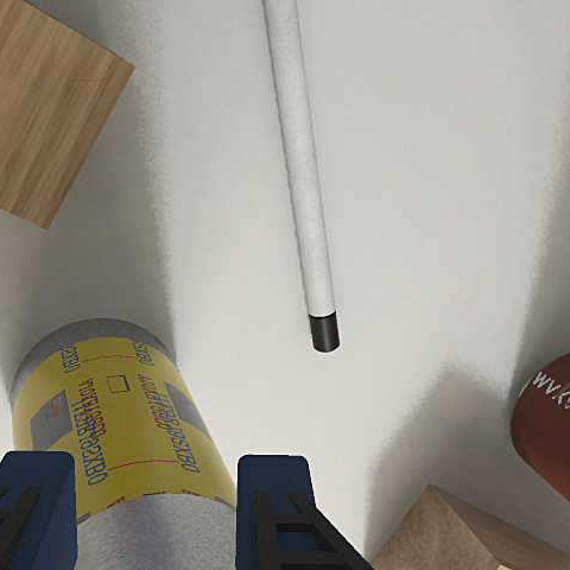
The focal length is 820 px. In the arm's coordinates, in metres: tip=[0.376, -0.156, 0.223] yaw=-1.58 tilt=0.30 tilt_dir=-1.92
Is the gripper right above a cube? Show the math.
Cube: pixel (0, 103)
Spot straight below the gripper: (66, 230)
Error right in the picture ≈ -0.016 m
Error up in the picture ≈ 0.045 m
Picture right, in the arm's axes = (cos(yaw), sin(yaw)) = (cos(-1.58), sin(-1.58)) = (-0.009, -1.000)
Picture up, in the arm's axes = (-sin(yaw), cos(yaw)) = (1.000, -0.009)
Move = error right × picture right + error up × picture up = -0.016 × (-0.009, -1.000) + 0.045 × (1.000, -0.009) = (0.045, 0.016) m
Goal = tip + move = (0.376, -0.156) + (0.045, 0.016) = (0.421, -0.140) m
Length of the move = √(0.045² + 0.016²) = 0.048 m
Lined up (within 0.02 m)? 0.048 ≥ 0.02, so no
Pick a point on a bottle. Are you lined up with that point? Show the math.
Bottle: pixel (127, 448)
Spot straight below the gripper: (66, 230)
Error right in the picture ≈ 0.005 m
Error up in the picture ≈ -0.029 m
Picture right, in the arm's axes = (cos(yaw), sin(yaw)) = (cos(-1.58), sin(-1.58)) = (-0.009, -1.000)
Picture up, in the arm's axes = (-sin(yaw), cos(yaw)) = (1.000, -0.009)
Move = error right × picture right + error up × picture up = 0.005 × (-0.009, -1.000) + (-0.029) × (1.000, -0.009) = (-0.029, -0.005) m
Goal = tip + move = (0.376, -0.156) + (-0.029, -0.005) = (0.347, -0.161) m
Length of the move = √((-0.029)² + (-0.005)²) = 0.029 m
Lined up (within 0.02 m)? 0.029 ≥ 0.02, so no
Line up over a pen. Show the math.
Pen: pixel (303, 170)
Spot straight below the gripper: (66, 230)
Error right in the picture ≈ 0.071 m
Error up in the picture ≈ 0.018 m
Picture right, in the arm's axes = (cos(yaw), sin(yaw)) = (cos(-1.58), sin(-1.58)) = (-0.009, -1.000)
Picture up, in the arm's axes = (-sin(yaw), cos(yaw)) = (1.000, -0.009)
Move = error right × picture right + error up × picture up = 0.071 × (-0.009, -1.000) + 0.018 × (1.000, -0.009) = (0.017, -0.071) m
Goal = tip + move = (0.376, -0.156) + (0.017, -0.071) = (0.393, -0.227) m
Length of the move = √(0.017² + (-0.071)²) = 0.073 m
Already lined up (within 0.02 m)? 0.073 ≥ 0.02, so no
